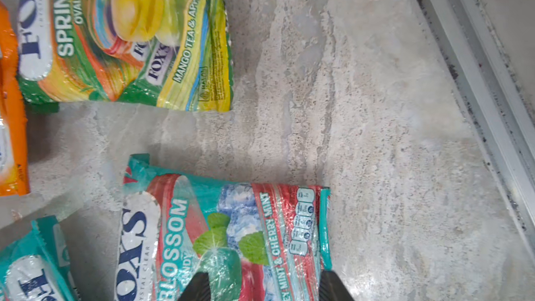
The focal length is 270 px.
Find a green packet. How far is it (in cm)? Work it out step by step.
Pixel: (122, 32)
Opposite edges: (17, 11), (223, 3)
Apparent span = √((223 - 17)² + (11 - 3)²) = 206 px
True span ≈ 13.9 cm
Depth = focal length · true span / apparent span = 270 · 13.9 / 206 = 18.2 cm
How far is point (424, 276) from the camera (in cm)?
18.8
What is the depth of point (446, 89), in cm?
18.6
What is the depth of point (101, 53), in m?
0.178
